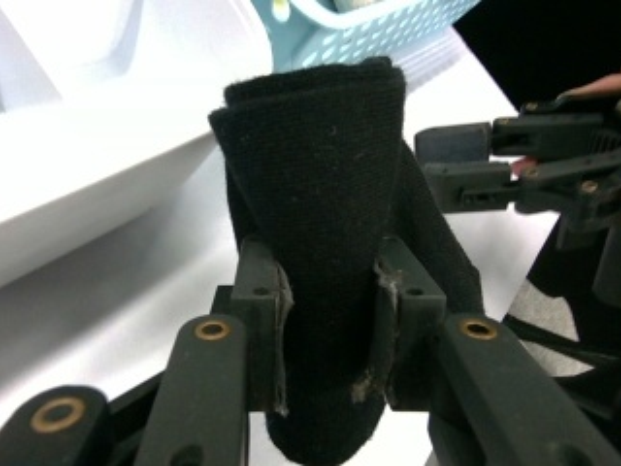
Which one's further back, pixel 486,247 or pixel 361,379?
Answer:
pixel 486,247
What's the as-the-crow-flies distance from pixel 82,142 to the folded black cloth located at 321,204 (m)? Number only.
Answer:
0.132
closer to camera: pixel 216,210 or pixel 321,156?
Answer:
pixel 321,156
